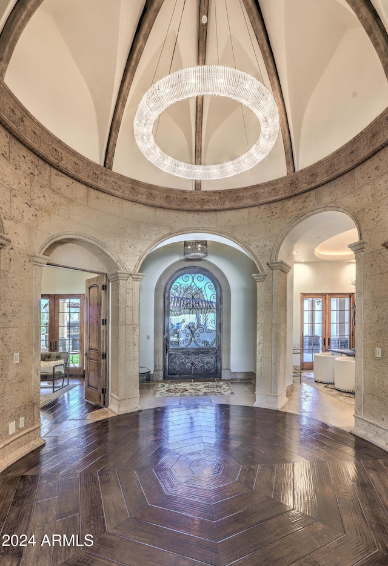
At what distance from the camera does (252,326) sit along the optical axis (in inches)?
315

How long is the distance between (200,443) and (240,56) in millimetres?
6046

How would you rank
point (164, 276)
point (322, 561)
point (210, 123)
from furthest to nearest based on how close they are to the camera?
point (164, 276), point (210, 123), point (322, 561)

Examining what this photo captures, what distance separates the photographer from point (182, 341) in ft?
26.1

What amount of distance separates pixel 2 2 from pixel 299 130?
4.63 meters

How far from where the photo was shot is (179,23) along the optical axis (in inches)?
170

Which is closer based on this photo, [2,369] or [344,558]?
[344,558]

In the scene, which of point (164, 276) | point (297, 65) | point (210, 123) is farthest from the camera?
point (164, 276)

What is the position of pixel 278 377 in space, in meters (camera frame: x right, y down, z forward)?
(1.63, 1.81, 5.53)

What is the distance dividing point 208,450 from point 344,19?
20.3 ft

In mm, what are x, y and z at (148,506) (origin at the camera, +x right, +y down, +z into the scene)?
(-428, 2121, 2723)

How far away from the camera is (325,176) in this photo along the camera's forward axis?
4852 millimetres

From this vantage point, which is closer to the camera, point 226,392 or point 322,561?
point 322,561

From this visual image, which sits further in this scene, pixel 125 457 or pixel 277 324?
pixel 277 324

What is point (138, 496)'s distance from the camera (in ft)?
9.46

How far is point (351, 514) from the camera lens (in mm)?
2607

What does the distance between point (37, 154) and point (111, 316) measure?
299 centimetres

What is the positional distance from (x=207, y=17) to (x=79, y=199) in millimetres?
3357

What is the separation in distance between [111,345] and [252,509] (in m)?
3.68

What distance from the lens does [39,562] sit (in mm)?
2133

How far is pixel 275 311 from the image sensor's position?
221 inches

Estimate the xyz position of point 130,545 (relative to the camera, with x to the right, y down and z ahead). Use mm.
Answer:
(-501, 2076, 2271)

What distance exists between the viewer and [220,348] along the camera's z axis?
7980mm
